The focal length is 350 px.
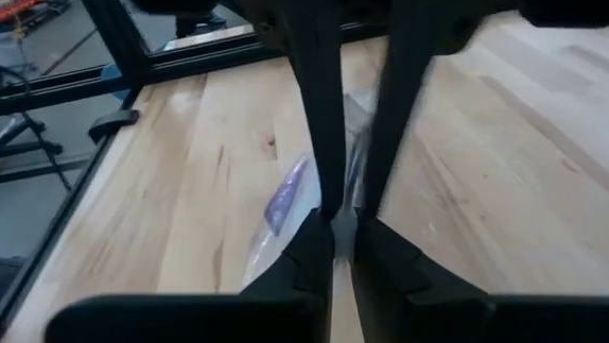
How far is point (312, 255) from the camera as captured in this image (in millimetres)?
73

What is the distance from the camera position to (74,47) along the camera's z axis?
314.9 cm

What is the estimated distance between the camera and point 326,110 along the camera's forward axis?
90 mm

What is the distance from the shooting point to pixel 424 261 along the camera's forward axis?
0.070m

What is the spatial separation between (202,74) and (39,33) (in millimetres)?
4347

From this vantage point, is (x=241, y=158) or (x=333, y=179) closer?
(x=333, y=179)

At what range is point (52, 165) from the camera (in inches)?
68.05

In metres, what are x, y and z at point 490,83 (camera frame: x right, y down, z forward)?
(0.191, -0.090, 0.350)

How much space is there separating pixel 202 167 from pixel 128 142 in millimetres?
117

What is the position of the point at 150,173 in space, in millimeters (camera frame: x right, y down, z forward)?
(-147, 2, 332)

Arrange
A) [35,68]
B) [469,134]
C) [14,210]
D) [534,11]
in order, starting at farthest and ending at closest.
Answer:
1. [35,68]
2. [14,210]
3. [469,134]
4. [534,11]

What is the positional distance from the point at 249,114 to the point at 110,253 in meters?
0.196

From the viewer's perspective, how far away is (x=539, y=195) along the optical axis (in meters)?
0.232

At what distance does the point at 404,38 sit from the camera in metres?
0.088

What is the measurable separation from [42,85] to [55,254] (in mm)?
387

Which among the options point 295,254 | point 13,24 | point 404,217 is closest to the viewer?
point 295,254

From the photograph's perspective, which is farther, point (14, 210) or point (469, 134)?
point (14, 210)

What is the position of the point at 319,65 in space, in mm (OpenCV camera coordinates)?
(4, -27, 90)

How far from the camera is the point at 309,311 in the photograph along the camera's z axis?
0.035 meters

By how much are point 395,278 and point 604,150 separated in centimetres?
28.2

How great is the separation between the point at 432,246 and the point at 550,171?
0.112m

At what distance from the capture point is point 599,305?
0.035 meters
